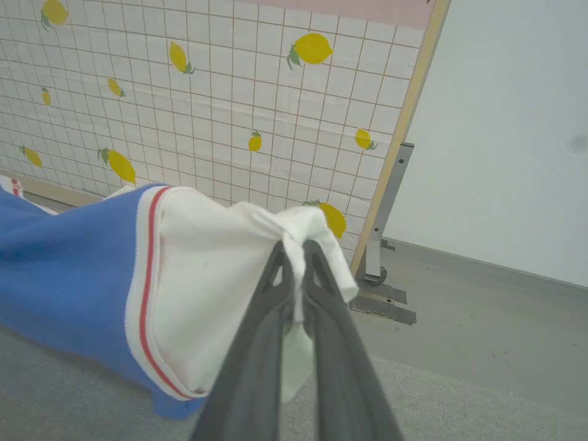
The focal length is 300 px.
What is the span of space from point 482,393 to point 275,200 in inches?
19.82

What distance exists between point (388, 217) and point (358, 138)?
1.025ft

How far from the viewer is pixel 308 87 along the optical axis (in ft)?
1.758

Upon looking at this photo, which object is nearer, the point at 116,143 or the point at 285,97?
the point at 285,97

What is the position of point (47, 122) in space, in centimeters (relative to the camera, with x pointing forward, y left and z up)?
(73.8, 63.3, 25.3)

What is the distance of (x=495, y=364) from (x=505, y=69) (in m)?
0.589

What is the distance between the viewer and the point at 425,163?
27.95 inches

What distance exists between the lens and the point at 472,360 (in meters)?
0.622

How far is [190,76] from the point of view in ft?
1.907

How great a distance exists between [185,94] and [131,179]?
0.293m

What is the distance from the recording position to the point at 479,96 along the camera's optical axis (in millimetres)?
611

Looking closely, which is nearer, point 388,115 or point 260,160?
point 388,115

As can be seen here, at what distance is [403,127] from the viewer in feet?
1.732

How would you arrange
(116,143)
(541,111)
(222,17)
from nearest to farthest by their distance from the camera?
(222,17), (541,111), (116,143)

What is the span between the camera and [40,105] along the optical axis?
715 millimetres

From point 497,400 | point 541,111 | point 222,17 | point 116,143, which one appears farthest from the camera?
point 116,143

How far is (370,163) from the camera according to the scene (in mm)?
577

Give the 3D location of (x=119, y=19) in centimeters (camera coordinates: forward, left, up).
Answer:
(55.6, 33.6, 38.8)

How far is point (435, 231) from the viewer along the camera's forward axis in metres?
0.793

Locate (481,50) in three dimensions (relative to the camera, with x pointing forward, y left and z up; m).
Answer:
(0.572, -0.359, 0.325)

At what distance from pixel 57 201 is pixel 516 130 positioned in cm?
121.9

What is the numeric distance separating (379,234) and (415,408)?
0.598 metres

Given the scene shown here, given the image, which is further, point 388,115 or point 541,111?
point 541,111
